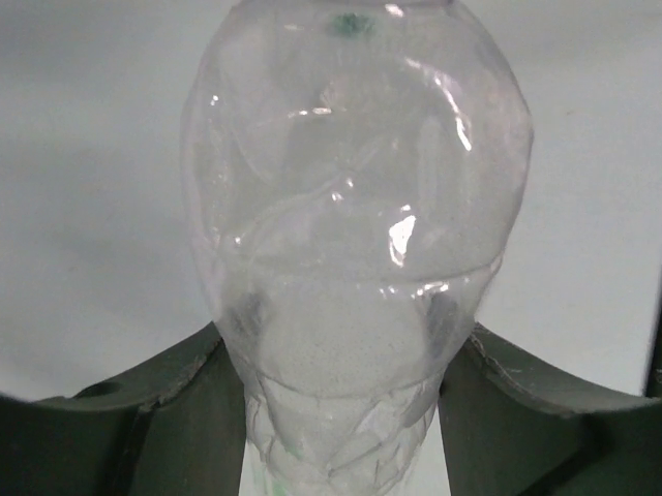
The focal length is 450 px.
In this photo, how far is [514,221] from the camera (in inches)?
11.68

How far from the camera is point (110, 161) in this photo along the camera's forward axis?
0.40 metres

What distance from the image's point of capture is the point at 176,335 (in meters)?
0.37

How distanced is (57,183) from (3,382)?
7.53 inches

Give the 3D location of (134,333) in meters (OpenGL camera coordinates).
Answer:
(-0.164, -0.072, -0.382)

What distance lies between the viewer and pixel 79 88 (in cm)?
41.5

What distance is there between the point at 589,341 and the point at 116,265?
372mm

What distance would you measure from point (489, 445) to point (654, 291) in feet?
0.84

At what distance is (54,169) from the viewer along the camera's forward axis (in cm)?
41.9

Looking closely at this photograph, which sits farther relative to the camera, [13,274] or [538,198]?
[13,274]

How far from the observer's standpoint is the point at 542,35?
29.4 centimetres

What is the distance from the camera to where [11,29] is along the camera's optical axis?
1.460 ft

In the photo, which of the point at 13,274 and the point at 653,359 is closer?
the point at 653,359

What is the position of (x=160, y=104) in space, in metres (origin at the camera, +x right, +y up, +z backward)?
(-0.144, 0.122, -0.386)

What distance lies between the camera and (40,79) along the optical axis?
430mm

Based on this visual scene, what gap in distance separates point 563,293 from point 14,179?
0.48 m

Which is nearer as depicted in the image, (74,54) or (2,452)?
(2,452)

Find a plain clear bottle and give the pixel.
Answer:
(354,207)
